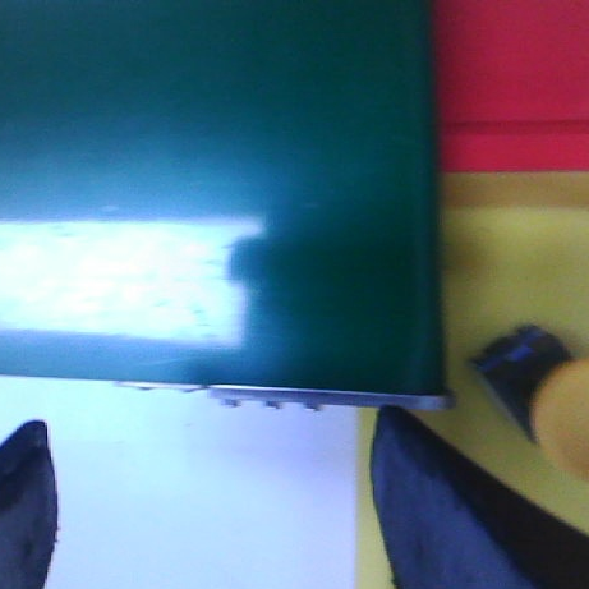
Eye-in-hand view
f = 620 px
does the tool need to go right to center on the yellow button seen at (575, 408)
(A) Yes
(B) No
Answer: (A) Yes
how far ahead along the gripper direction is the yellow button seen at (575, 408)
(A) 14.4 cm
(B) 6.9 cm
(C) 30.0 cm
(D) 3.3 cm
Answer: (B) 6.9 cm
